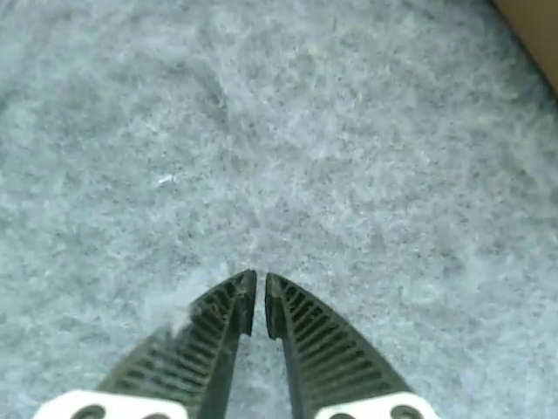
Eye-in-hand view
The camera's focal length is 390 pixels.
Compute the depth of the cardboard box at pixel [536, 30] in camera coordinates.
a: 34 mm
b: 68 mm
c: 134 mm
c
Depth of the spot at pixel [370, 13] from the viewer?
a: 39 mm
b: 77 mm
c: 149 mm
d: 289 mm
c
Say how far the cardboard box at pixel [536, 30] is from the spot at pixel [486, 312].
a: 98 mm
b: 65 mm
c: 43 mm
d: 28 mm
a
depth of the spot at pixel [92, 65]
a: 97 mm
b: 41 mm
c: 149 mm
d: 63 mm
c
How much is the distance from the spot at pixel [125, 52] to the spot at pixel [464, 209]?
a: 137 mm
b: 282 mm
a
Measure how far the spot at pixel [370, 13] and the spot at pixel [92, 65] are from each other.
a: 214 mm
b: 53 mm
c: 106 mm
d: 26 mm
c
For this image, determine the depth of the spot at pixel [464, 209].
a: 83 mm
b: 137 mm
b
